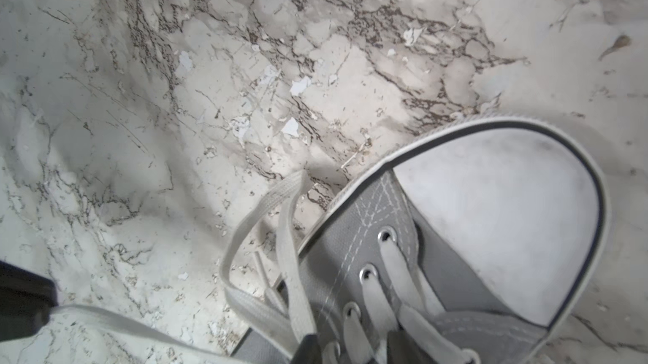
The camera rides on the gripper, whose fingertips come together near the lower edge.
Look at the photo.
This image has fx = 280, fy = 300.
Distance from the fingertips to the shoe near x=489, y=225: 0.06 meters.
